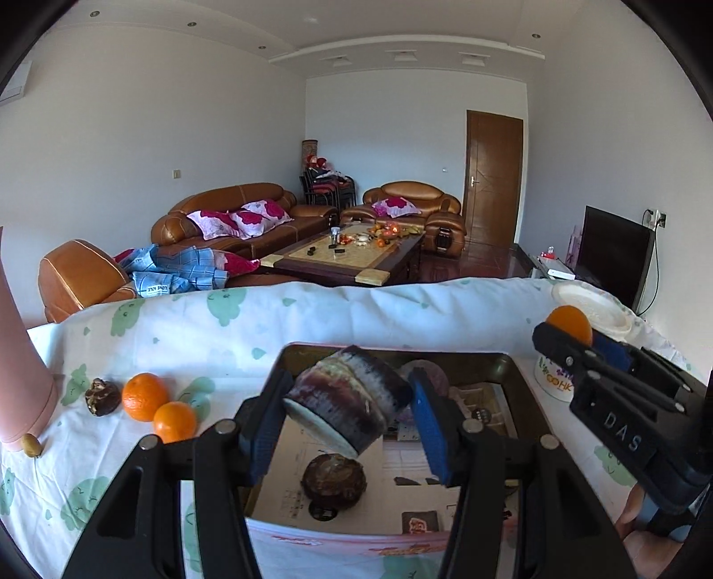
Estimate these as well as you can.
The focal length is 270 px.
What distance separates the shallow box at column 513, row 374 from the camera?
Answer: 19.9 cm
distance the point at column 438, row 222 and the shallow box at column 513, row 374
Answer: 305.4 cm
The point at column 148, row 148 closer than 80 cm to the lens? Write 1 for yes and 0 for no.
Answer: 0
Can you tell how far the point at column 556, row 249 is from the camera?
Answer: 224.2 cm
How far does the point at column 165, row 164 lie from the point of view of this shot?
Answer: 194.7 cm
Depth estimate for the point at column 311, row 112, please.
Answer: 372.9 cm
